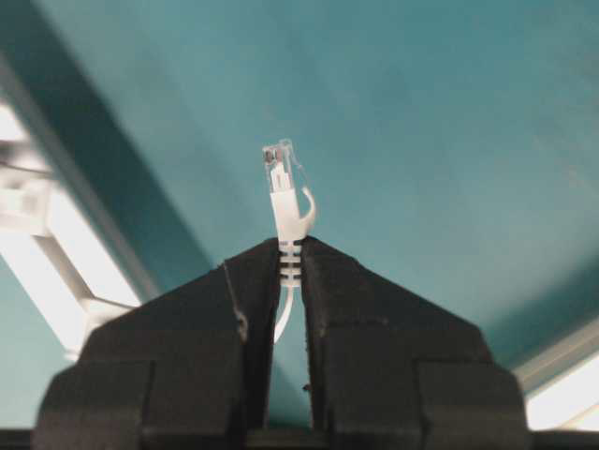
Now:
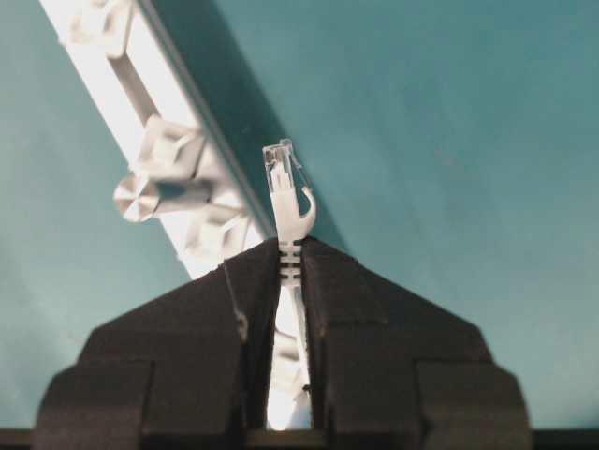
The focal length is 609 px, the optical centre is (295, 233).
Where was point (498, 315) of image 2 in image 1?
hidden
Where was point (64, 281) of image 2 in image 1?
out of view
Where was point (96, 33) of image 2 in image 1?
out of view
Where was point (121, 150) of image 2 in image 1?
out of view
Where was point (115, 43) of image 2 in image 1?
out of view
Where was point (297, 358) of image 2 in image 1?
hidden
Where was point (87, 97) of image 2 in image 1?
out of view
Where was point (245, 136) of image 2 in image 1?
[69, 100]
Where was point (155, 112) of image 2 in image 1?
out of view
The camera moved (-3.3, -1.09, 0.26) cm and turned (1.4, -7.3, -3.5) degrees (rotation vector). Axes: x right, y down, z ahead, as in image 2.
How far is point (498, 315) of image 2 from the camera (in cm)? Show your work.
Same point in image 1: hidden, so can't triangulate
Estimated depth ≈ 23.0 cm
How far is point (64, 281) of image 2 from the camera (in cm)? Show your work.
Same point in image 1: out of view, so can't triangulate
Estimated depth ≈ 24.9 cm
